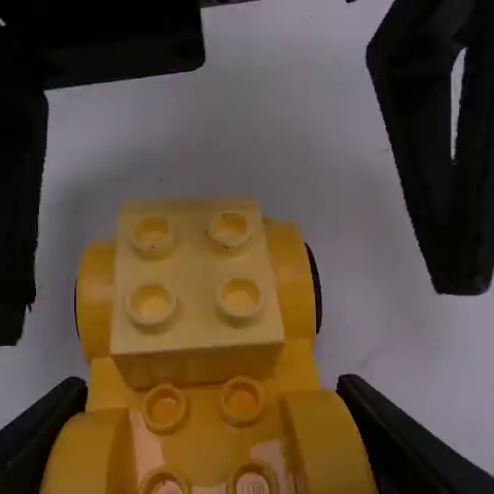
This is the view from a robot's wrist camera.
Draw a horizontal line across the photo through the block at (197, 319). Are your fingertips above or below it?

below

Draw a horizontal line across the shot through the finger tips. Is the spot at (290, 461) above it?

no

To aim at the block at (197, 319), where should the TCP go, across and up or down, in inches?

left: 0.2 inches, then up: 1.0 inches

